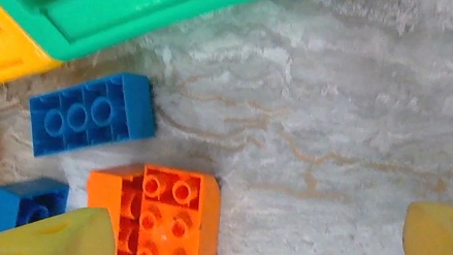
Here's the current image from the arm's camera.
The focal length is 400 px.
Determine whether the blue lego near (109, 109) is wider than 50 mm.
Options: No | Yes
No
